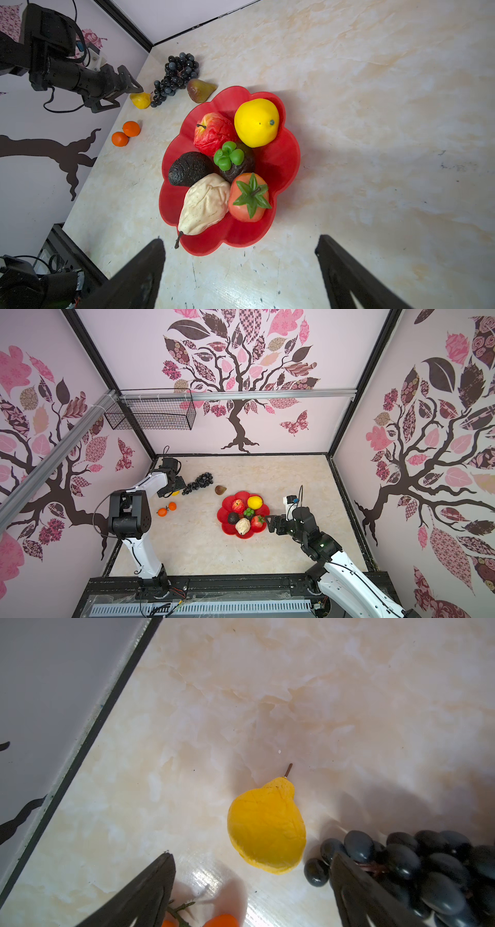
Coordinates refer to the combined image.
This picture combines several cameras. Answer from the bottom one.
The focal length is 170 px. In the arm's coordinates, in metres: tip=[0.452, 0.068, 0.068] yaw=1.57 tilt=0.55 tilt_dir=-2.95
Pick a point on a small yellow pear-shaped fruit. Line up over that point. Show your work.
Small yellow pear-shaped fruit: pixel (265, 826)
Going straight down, the gripper lands at: (250, 862)
Gap right in the picture ≈ 0.008 m
Gap up in the picture ≈ 0.018 m
Picture right, in the arm's axes = (cos(yaw), sin(yaw)) = (cos(1.57), sin(1.57)) = (0.001, 1.000)
Picture up, in the arm's axes = (-sin(yaw), cos(yaw)) = (-1.000, 0.001)
Move = gap right * picture right + gap up * picture up = 0.008 * (0.001, 1.000) + 0.018 * (-1.000, 0.001) = (-0.018, 0.008) m
Goal = tip + move = (0.452, 0.068) + (-0.018, 0.008) = (0.434, 0.076) m
Length of the move = sqrt((-0.018)^2 + 0.008^2) = 0.01970 m
Lined up to begin with (within 0.02 m)? 0.01970 < 0.02, so yes
